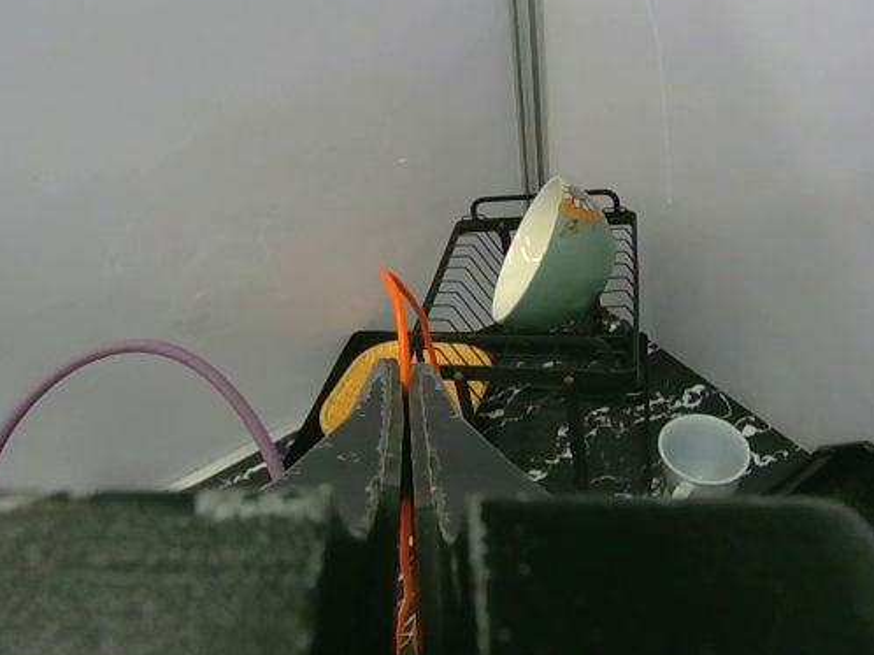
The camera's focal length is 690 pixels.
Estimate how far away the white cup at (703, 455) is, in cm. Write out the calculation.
Actual span: about 8.5 cm
Edges: (660, 457), (750, 454)
Apparent span = sqrt((750 - 660)^2 + (457 - 454)^2) = 90 px
Depth = focal length * actual span / apparent span = 690 * 8.5 / 90 = 65.2 cm
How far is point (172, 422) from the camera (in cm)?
90.1
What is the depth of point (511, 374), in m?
0.587
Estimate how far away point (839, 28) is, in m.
0.534
